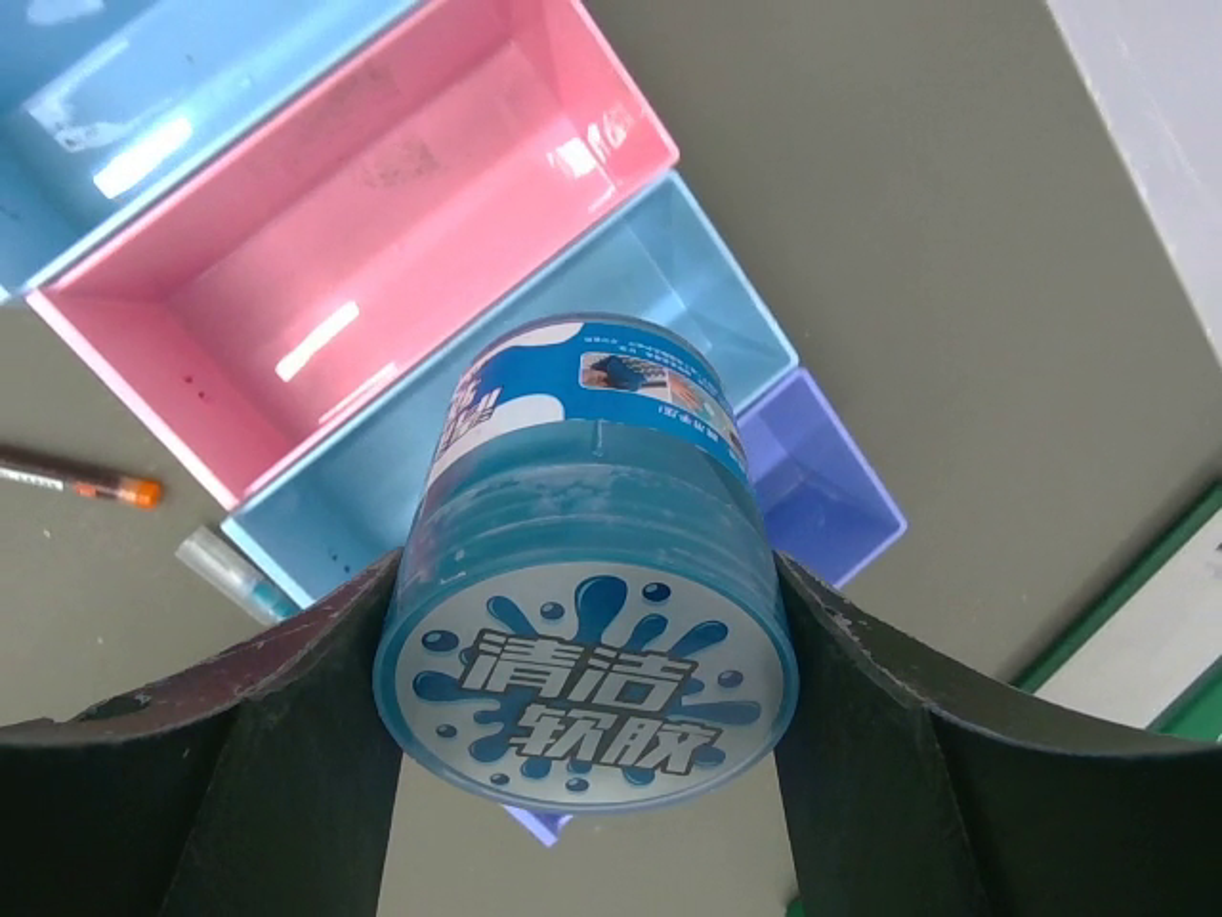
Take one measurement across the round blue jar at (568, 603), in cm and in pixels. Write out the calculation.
True size: about 9.1 cm
Edges: (506, 332), (615, 809)
Apparent size = sqrt((615 - 506)^2 + (809 - 332)^2) = 489 px
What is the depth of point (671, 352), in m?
0.148
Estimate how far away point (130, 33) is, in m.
0.244
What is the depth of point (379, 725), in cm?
11.1
